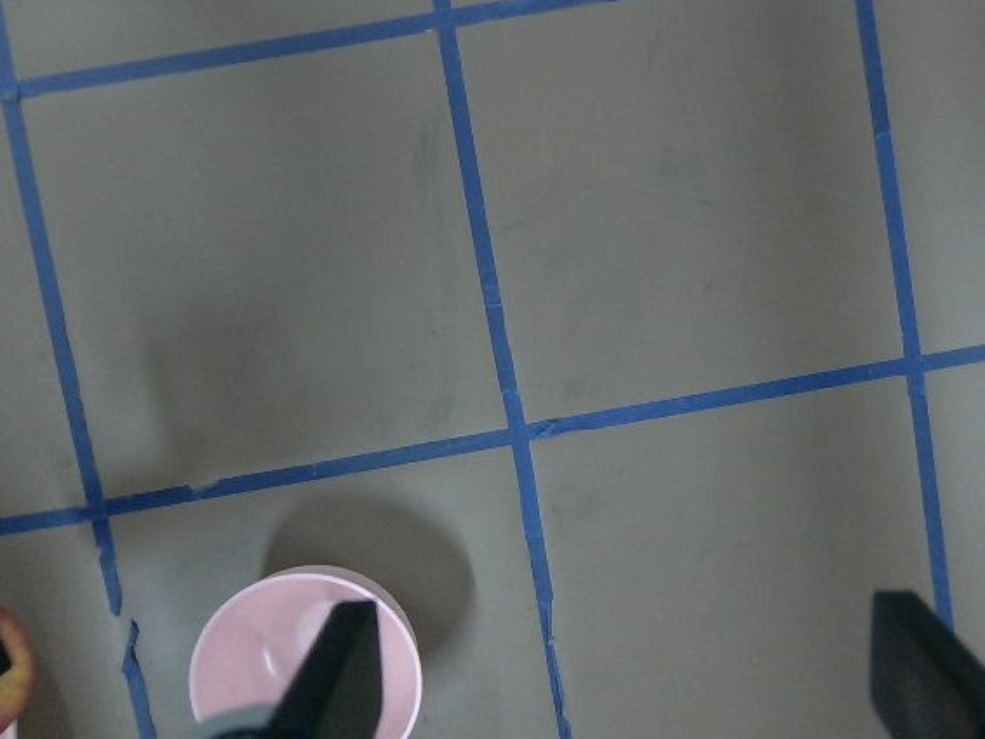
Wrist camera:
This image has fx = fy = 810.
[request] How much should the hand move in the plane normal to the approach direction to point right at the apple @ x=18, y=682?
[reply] Left: 27.5 cm and down: 13.8 cm.
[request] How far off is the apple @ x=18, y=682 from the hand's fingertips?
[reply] 37.3 cm.
